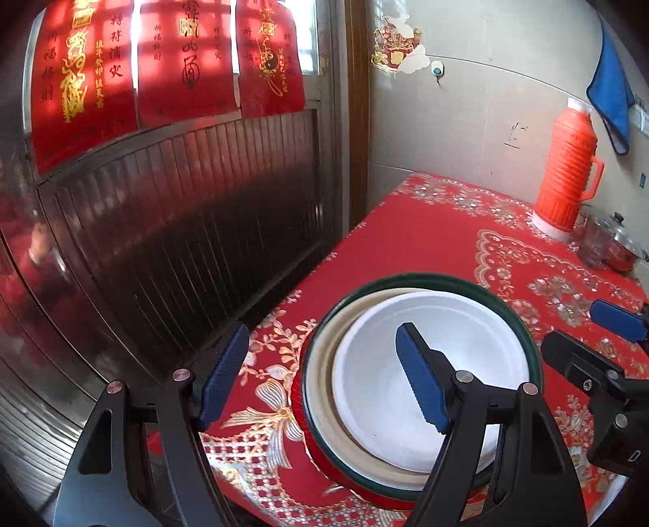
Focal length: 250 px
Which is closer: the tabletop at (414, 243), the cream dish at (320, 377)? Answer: Between the tabletop at (414, 243) and the cream dish at (320, 377), the one more in the foreground is the cream dish.
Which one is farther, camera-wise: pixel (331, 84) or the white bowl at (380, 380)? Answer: Of pixel (331, 84) and the white bowl at (380, 380), the one farther from the camera is pixel (331, 84).
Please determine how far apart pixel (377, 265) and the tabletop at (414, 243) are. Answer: A straight line from pixel (377, 265) to the tabletop at (414, 243) would be 9.2 centimetres long.
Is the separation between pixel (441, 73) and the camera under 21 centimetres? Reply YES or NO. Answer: NO
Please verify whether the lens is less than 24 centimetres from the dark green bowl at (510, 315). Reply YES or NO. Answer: YES
